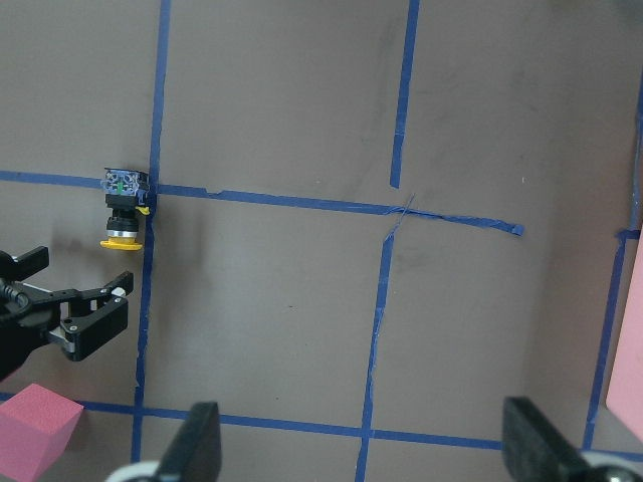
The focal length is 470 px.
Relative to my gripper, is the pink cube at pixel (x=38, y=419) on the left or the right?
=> Looks like left.
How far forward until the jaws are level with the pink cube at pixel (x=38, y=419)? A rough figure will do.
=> Something like 11 inches.
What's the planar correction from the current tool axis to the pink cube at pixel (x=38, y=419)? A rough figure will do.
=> You'd move 11 inches to the left and 6 inches down.
